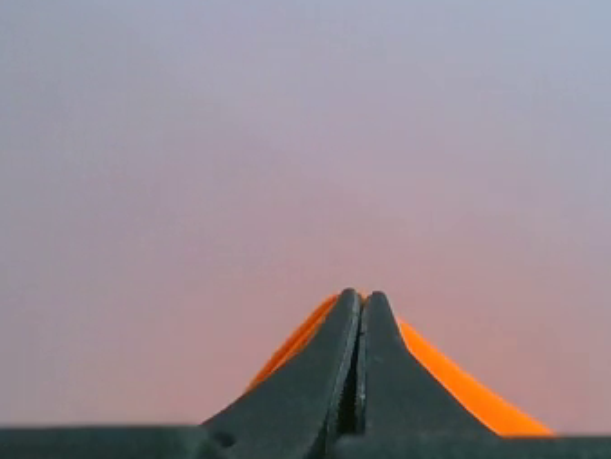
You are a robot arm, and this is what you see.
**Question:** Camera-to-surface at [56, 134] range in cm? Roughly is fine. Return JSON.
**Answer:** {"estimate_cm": 32}

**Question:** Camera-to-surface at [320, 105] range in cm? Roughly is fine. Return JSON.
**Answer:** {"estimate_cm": 33}

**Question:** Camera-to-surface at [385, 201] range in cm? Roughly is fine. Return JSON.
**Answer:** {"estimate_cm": 37}

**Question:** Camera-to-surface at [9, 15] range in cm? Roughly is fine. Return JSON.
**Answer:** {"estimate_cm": 29}

